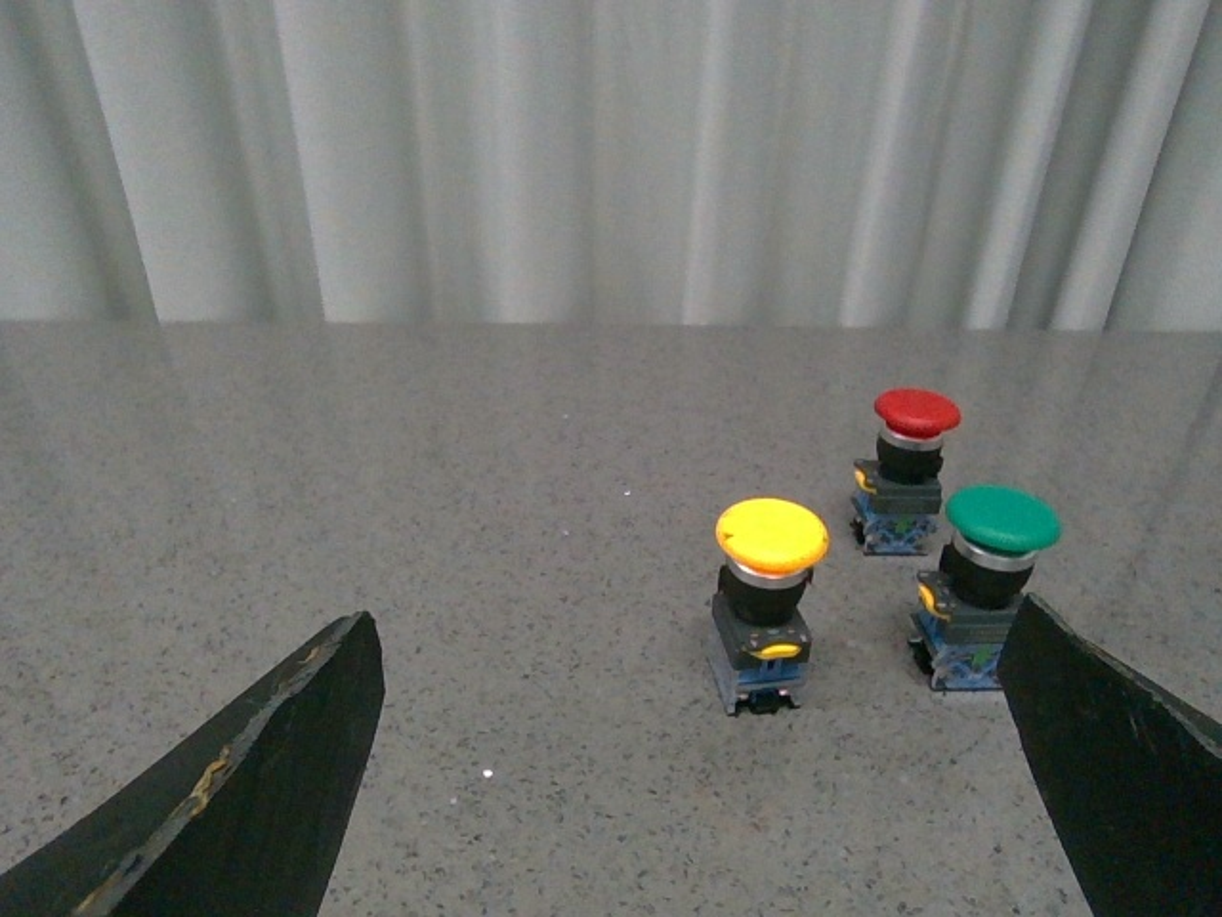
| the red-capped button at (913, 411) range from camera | 34.6cm |
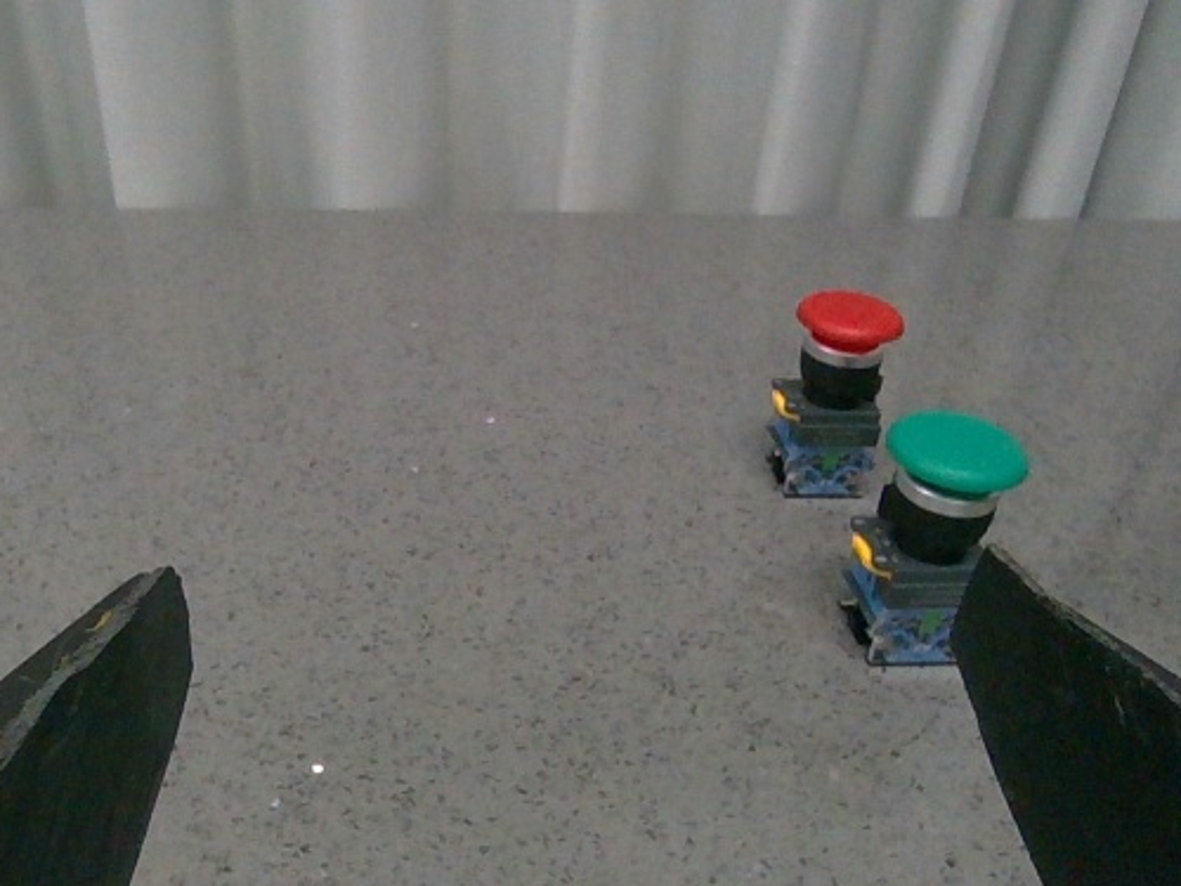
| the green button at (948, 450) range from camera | 27.1cm |
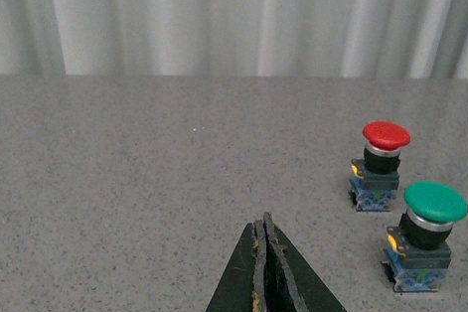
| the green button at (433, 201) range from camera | 25.5cm |
